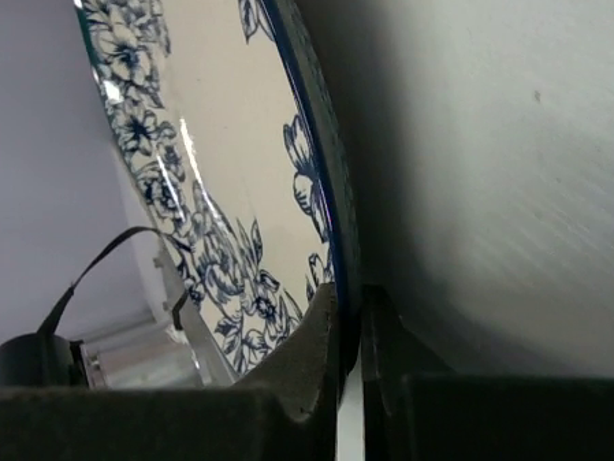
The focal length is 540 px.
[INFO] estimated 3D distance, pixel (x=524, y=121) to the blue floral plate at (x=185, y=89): 7.4 in
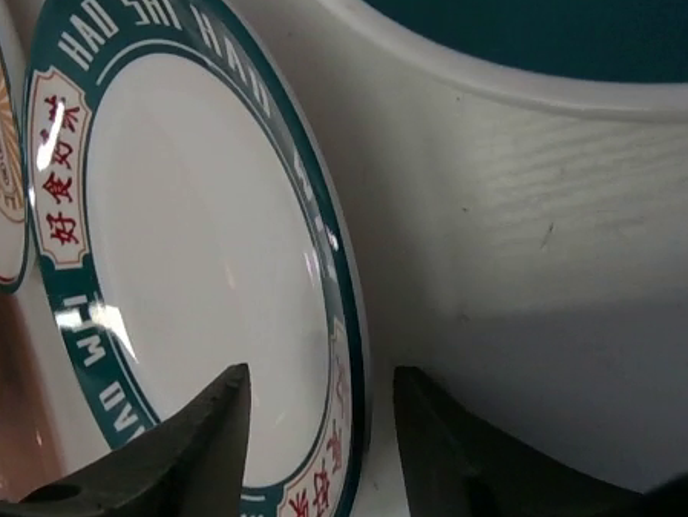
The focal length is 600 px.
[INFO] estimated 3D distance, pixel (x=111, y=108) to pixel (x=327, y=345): 5.1 in
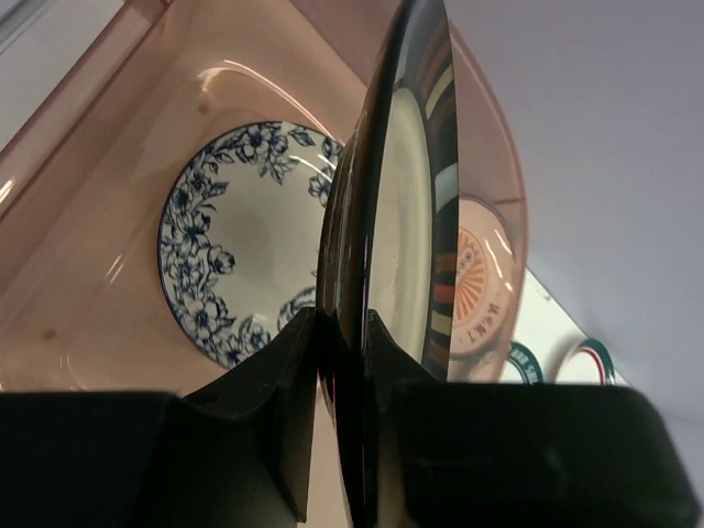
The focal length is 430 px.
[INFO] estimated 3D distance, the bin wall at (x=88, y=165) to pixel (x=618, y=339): 29.3 in
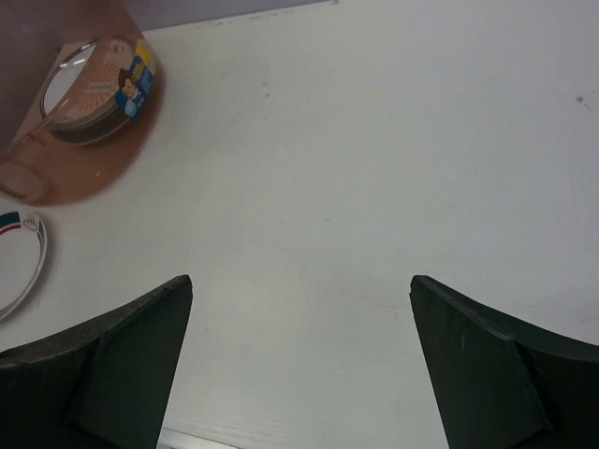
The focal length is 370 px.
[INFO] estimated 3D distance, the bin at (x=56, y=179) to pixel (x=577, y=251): 27.6 in
